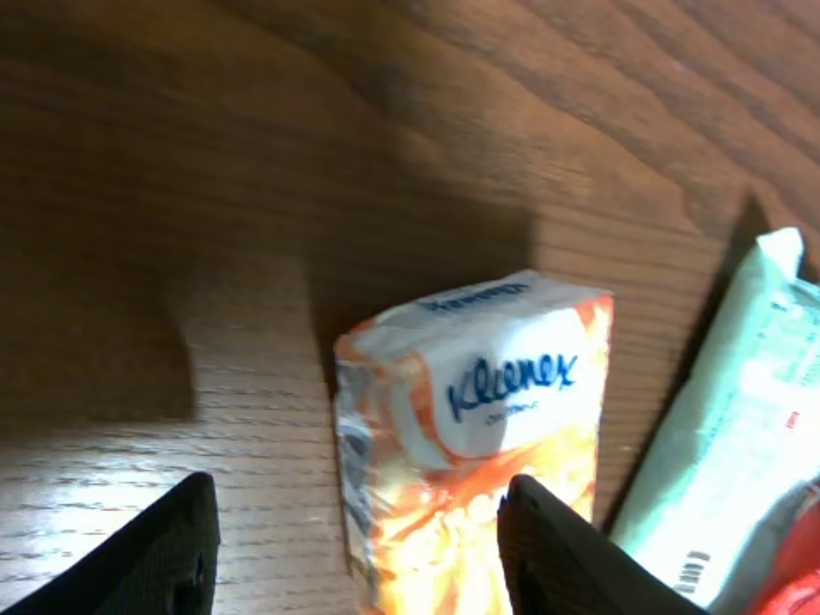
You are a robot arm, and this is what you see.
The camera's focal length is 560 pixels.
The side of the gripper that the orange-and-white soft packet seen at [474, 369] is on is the right.
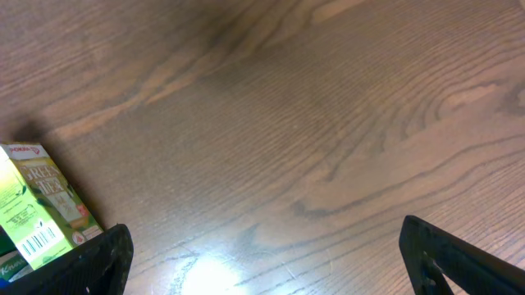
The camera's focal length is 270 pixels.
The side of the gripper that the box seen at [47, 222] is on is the left.
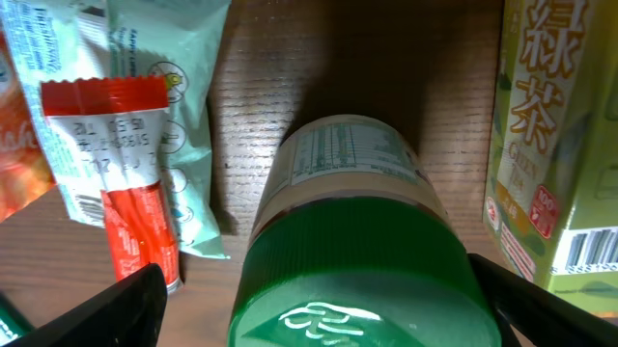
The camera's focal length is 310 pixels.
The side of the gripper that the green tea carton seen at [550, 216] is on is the right.
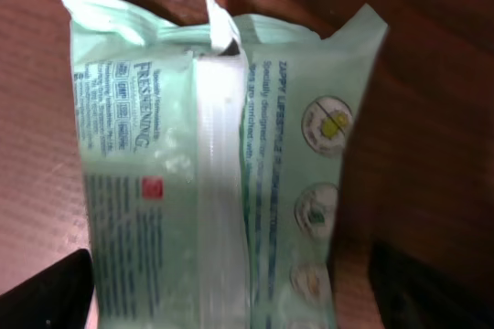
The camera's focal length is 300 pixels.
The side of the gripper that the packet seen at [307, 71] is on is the right.
